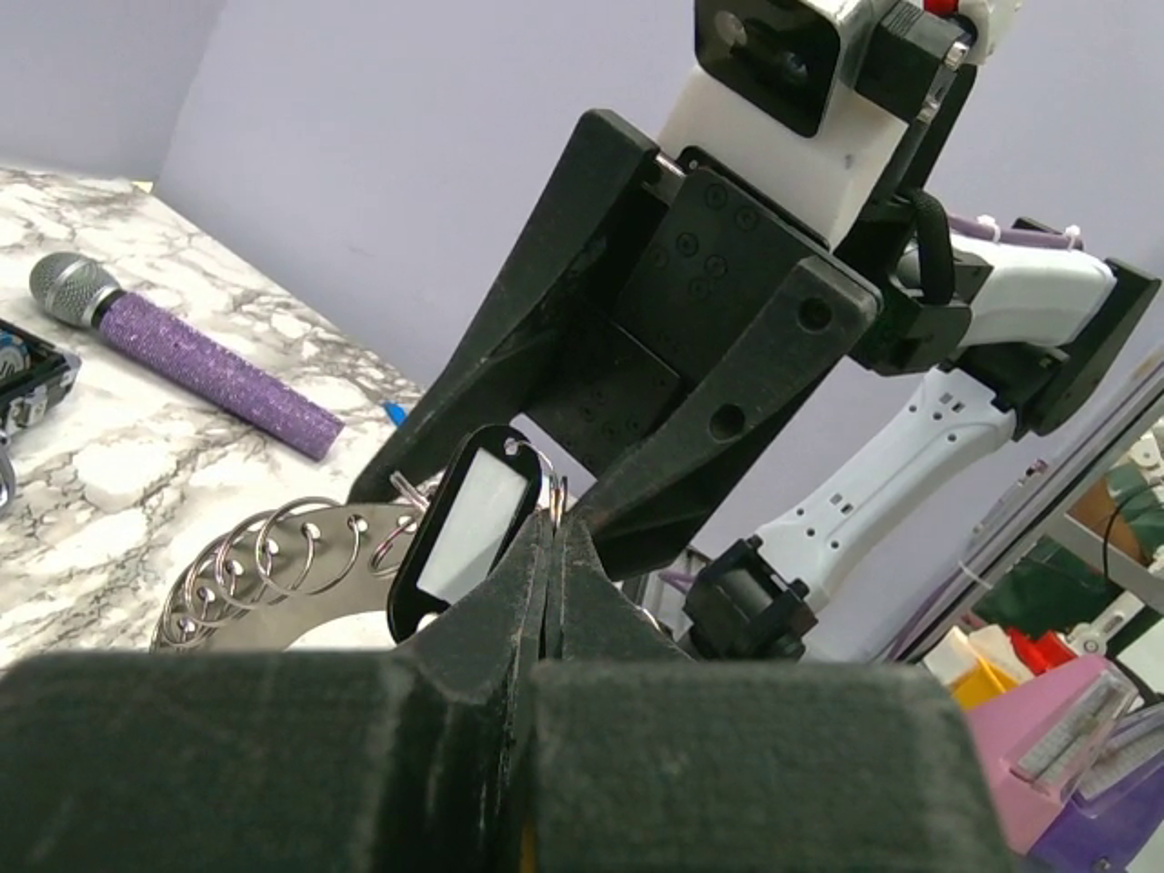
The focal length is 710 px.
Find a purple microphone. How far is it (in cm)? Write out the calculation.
Location: (70, 282)
Opposite edges: (171, 378), (197, 331)
Size in the image = √((197 - 171)² + (378 - 331)²) = 54 px
Physical size ≈ 4.1 cm
Depth = focal length × physical size / size in the image = 710 × 4.1 / 54 = 53.9 cm
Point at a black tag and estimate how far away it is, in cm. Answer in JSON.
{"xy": [491, 486], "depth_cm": 14.2}
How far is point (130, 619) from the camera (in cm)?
35.6
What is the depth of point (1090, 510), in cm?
75.4
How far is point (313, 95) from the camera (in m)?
0.796
